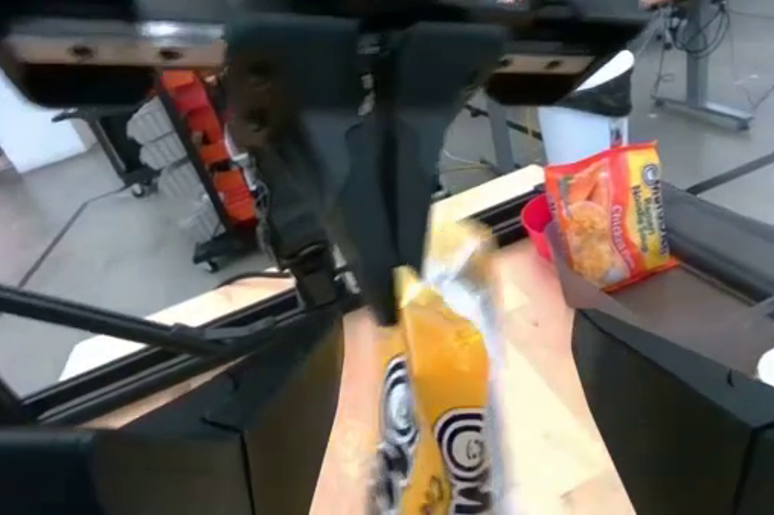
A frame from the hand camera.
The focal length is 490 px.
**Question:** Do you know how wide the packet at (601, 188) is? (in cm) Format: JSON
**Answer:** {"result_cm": 10.4}

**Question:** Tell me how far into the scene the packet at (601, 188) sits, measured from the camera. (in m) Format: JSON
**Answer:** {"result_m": 0.458}

